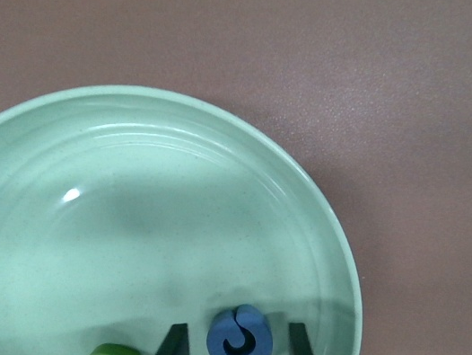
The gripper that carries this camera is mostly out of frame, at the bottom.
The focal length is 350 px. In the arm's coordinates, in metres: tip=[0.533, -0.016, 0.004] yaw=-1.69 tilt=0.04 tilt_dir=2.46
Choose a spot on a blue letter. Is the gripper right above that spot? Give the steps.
Blue letter: at (238, 339)
Going straight down, the gripper lands at: (237, 341)
Error right in the image ≈ 0.001 m
Error up in the image ≈ 0.002 m
Image right, in the arm's axes = (cos(yaw), sin(yaw)) = (cos(-1.69), sin(-1.69)) = (-0.119, -0.993)
Image up, in the arm's axes = (-sin(yaw), cos(yaw)) = (0.993, -0.119)
Move = error right · image right + error up · image up = 0.001 · (-0.119, -0.993) + 0.002 · (0.993, -0.119) = (0.002, -0.001) m
Target = tip + move = (0.533, -0.016) + (0.002, -0.001) = (0.535, -0.017) m
Distance to move = √(0.002² + (-0.001)²) = 0.002 m
Lined up (within 0.02 m)? 0.002 < 0.02, so yes
